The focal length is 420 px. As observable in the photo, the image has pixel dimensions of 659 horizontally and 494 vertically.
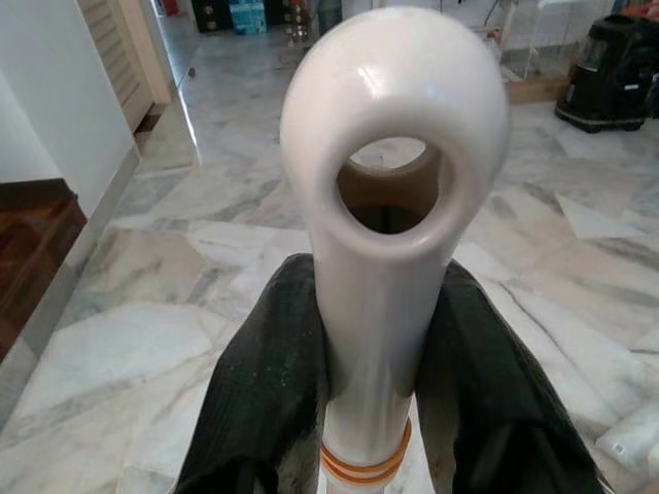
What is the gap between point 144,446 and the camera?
0.831 meters

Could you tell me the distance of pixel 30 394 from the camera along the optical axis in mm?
925

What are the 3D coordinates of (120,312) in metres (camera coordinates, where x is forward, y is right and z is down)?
(1.092, -0.556, 0.173)

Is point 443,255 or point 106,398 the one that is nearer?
point 443,255

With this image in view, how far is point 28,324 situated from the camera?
97.3 centimetres

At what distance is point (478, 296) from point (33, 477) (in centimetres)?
103.9

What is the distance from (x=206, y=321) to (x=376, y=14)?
1.058 meters

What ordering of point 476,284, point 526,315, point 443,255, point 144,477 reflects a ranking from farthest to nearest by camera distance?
point 526,315
point 144,477
point 476,284
point 443,255

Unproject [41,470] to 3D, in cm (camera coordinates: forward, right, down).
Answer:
(81.0, -56.4, 43.4)

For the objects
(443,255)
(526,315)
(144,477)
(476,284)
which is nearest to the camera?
(443,255)

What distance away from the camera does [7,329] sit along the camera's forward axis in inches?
36.05

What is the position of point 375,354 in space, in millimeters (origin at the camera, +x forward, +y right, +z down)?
(71, 7, 18)

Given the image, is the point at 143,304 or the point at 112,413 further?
the point at 143,304

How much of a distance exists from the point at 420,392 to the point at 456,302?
20 millimetres

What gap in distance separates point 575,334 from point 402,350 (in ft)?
3.486

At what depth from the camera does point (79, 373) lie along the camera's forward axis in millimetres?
958

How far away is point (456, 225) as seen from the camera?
6.3cm

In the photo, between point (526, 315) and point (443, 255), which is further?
point (526, 315)

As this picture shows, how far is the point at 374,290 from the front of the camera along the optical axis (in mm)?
62

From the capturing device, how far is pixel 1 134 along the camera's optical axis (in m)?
1.099

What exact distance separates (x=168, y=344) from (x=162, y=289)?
0.198m

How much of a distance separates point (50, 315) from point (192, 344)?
383mm

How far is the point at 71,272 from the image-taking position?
3.818 ft
